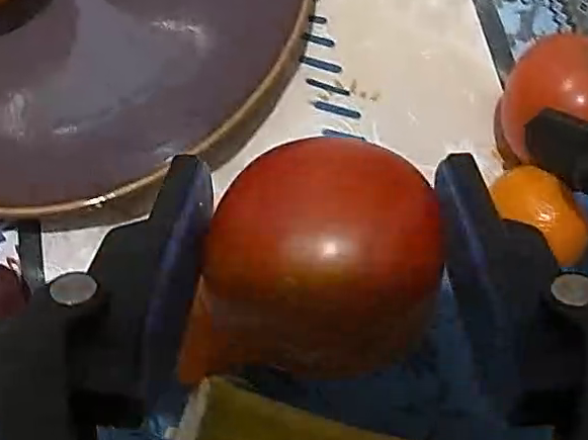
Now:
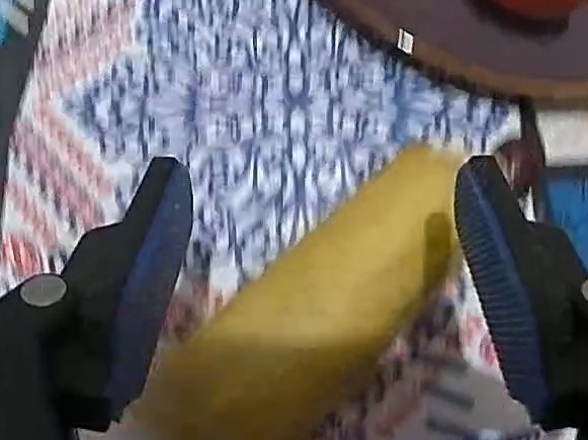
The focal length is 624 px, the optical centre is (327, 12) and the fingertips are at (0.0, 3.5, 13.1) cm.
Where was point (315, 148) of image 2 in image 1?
out of view
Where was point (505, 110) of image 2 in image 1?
[0, 236]
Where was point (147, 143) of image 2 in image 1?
out of view
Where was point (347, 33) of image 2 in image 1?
out of view
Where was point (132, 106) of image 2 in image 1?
out of view
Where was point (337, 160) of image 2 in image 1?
out of view
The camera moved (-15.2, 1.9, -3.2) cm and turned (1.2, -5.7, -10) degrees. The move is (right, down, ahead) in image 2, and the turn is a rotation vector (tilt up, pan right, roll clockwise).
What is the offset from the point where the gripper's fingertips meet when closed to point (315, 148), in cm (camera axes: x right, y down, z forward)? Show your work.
In image 1: out of view, so can't triangulate
Depth by eye ≈ 18.8 cm
Right of the camera = (x - centre x) × depth / focal length = (315 - 327) × 18.8 / 624 = -0.4 cm
Down from the camera = (y - centre y) × depth / focal length = (148 - 12) × 18.8 / 624 = 4.1 cm
From the fingertips = (right, down, depth) - fingertips = (-0.4, 4.1, 18.8) - (0.0, 3.5, 13.1) = (-0.4, 0.6, 5.7) cm
Would the fingertips close on that exact spot? no
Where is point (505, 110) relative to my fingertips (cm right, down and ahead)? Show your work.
In image 1: (0, 236)
Lens distortion: too large to triangulate
Depth by eye ≈ 20.3 cm
Right of the camera ≈ 6.0 cm
Down from the camera ≈ 3.3 cm
From the fingertips = (right, down, depth) - fingertips = (6.0, 3.3, 20.3) - (0.0, 3.5, 13.1) = (6.0, -0.2, 7.2) cm
Would the fingertips close on that exact spot? no
